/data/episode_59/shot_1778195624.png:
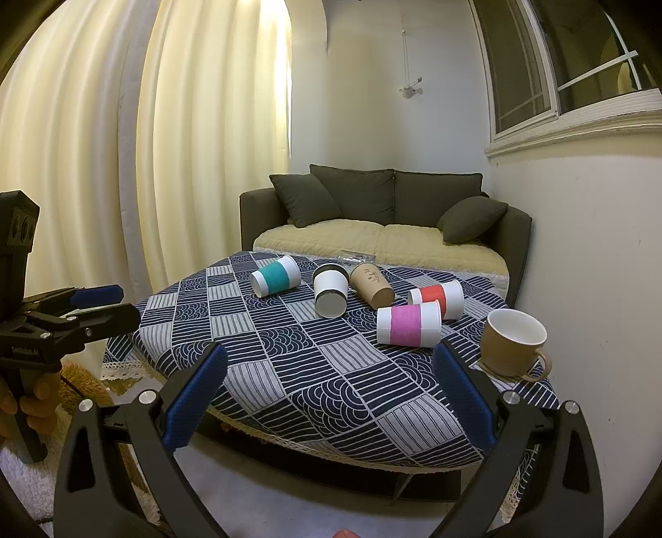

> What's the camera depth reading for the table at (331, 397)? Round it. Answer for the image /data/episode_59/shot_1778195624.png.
27 cm
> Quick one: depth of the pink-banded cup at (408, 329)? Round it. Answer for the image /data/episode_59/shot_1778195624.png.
34 cm
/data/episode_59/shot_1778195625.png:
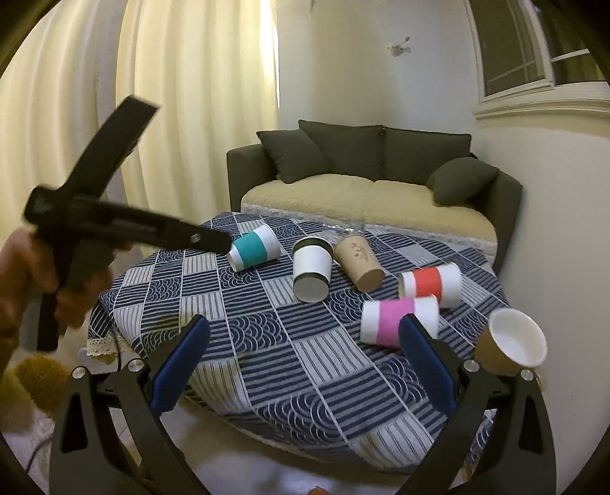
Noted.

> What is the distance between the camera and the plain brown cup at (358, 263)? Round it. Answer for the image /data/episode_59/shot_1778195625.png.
37 cm
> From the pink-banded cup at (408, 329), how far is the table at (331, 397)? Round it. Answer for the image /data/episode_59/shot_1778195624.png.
14 cm
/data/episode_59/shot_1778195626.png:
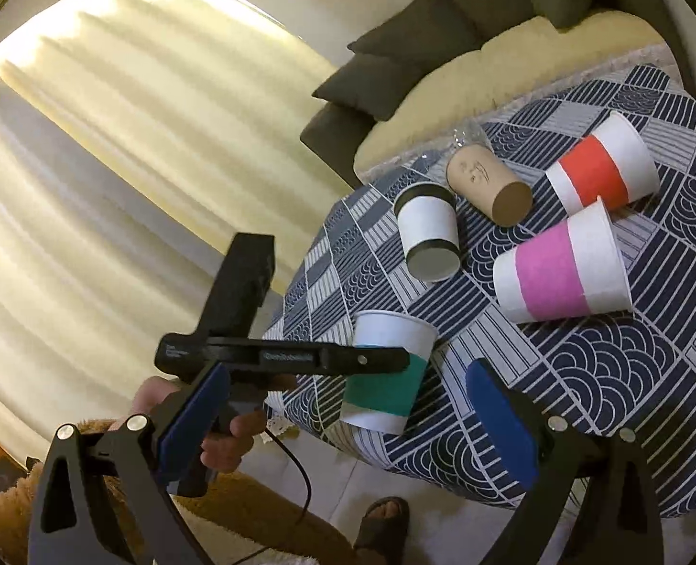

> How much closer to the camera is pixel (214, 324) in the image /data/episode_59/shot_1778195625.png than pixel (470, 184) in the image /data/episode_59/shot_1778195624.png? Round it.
91 cm
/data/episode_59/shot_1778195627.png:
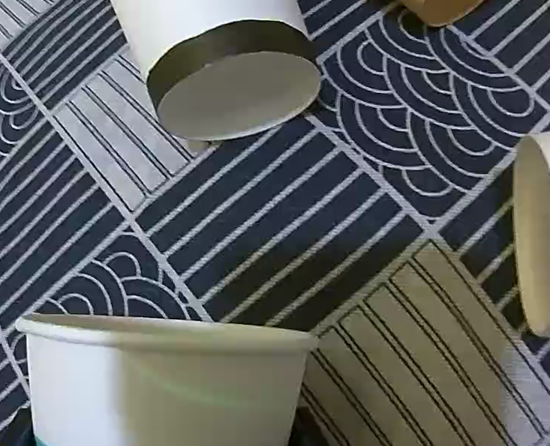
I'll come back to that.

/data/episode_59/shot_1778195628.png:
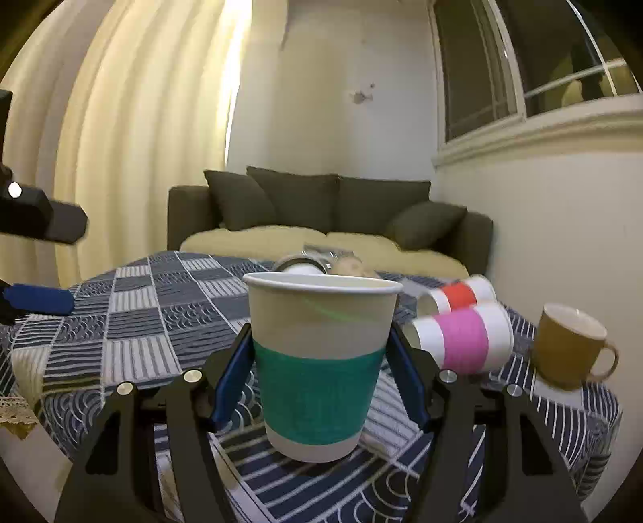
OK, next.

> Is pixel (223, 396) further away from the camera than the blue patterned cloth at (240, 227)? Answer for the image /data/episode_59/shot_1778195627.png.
no
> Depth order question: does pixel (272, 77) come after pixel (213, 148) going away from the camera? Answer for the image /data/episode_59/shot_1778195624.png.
yes
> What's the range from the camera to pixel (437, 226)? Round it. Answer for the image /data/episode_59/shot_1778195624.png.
131 cm
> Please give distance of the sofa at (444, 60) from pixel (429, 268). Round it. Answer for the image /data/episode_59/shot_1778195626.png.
112 cm
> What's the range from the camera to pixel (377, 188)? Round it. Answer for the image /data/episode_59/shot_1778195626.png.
60 cm
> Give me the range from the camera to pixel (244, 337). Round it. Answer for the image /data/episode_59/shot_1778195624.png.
38 cm
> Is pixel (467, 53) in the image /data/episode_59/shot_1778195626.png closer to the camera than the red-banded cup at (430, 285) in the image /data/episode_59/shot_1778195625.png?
no
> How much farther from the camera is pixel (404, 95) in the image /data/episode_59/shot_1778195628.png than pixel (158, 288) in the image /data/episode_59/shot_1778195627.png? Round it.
113 cm
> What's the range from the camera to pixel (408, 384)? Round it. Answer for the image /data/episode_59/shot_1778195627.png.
13 cm
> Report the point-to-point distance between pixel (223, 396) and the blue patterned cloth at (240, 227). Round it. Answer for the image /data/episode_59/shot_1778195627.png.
8 cm
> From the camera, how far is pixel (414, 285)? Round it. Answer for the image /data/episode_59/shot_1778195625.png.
31 cm
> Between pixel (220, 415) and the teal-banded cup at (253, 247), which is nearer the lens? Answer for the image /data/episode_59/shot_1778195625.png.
pixel (220, 415)
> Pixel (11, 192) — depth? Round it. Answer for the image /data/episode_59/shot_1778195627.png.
19 cm
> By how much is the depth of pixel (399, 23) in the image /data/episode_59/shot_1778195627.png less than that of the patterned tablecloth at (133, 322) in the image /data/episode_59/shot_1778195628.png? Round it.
5 cm
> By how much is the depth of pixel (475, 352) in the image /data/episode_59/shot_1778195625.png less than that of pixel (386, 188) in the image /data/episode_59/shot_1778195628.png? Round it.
107 cm
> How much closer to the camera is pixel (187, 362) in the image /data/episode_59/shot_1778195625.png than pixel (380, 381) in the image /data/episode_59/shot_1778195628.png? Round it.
11 cm
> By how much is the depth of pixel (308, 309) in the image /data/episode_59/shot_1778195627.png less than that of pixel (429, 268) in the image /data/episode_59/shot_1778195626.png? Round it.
14 cm
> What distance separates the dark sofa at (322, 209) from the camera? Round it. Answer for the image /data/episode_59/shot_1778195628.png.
135 cm
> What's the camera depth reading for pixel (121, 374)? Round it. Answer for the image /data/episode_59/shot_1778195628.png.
14 cm
